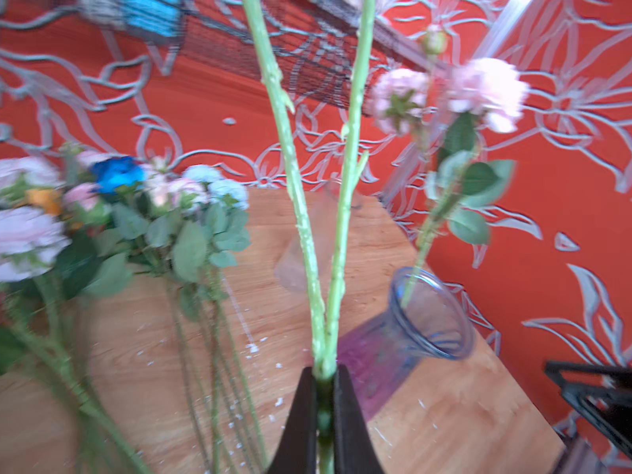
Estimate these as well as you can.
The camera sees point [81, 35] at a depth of 37.9 cm.
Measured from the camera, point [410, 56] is 58.6 cm away.
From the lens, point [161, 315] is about 37.9 cm away.
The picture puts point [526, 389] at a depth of 64.2 cm.
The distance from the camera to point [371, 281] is 61.3 cm.
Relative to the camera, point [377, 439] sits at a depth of 38.9 cm.
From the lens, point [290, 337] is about 43.8 cm away.
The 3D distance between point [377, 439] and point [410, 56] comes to 69.6 cm.
